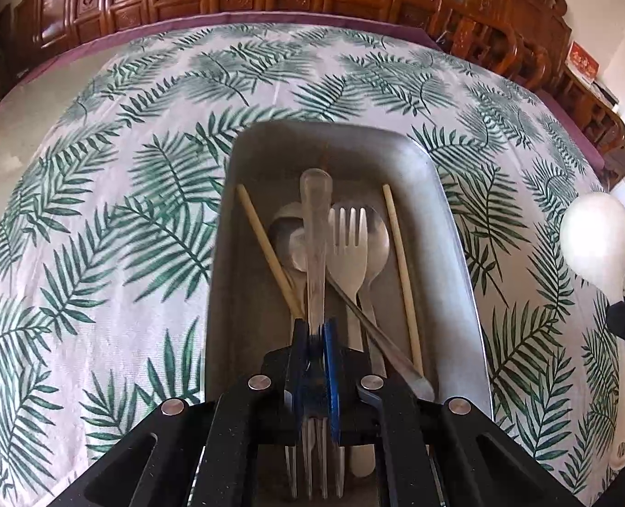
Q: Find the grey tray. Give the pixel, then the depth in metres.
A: 439,251, 0.150 metres
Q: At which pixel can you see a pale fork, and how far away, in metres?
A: 349,244, 0.156 metres
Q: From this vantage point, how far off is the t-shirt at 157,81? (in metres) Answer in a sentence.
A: I don't see any t-shirt in this image.
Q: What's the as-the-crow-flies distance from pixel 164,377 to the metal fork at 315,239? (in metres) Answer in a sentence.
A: It comes to 0.116 metres.
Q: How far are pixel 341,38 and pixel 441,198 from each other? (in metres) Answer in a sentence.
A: That's roughly 0.401 metres.
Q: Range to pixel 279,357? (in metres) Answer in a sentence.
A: I'd say 0.095 metres.
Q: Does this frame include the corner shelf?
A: Nope.
